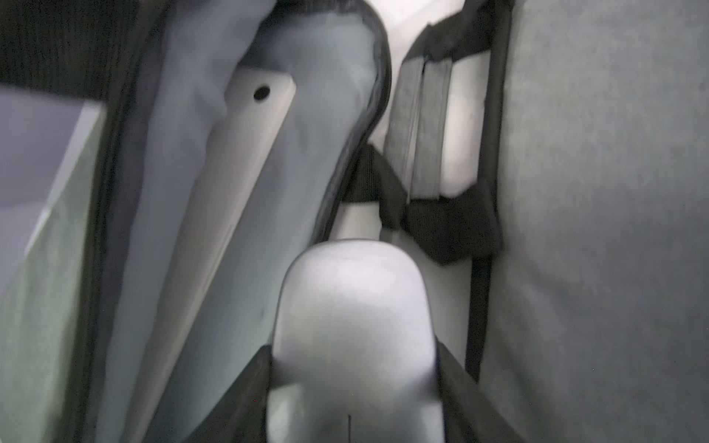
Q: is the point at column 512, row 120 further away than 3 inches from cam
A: Yes
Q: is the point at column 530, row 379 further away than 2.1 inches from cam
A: Yes
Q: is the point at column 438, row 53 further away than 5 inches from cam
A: Yes
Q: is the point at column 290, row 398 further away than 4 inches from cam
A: No
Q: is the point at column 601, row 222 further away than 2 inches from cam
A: Yes
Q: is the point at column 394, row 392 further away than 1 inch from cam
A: Yes
